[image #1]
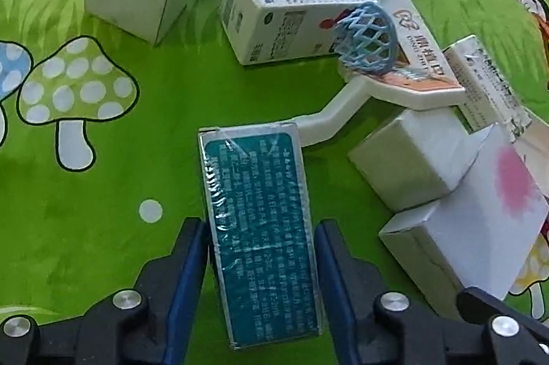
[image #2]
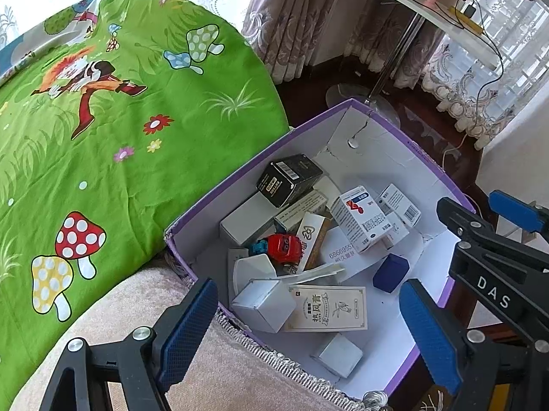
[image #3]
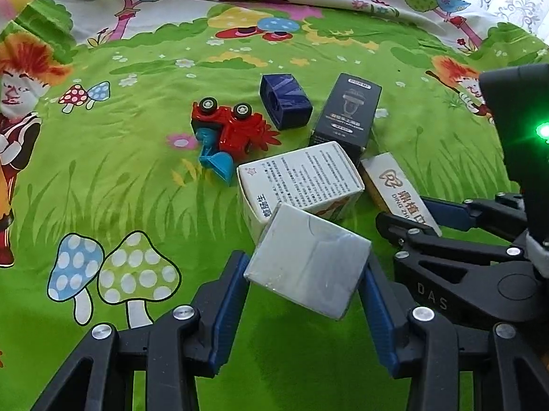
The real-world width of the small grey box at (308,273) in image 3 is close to 1.6 inches.
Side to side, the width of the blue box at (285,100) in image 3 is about 1.4 inches.
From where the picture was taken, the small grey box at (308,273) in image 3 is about 4.0 inches away.
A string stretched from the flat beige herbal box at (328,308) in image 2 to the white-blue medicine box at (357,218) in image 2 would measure 4.2 inches.
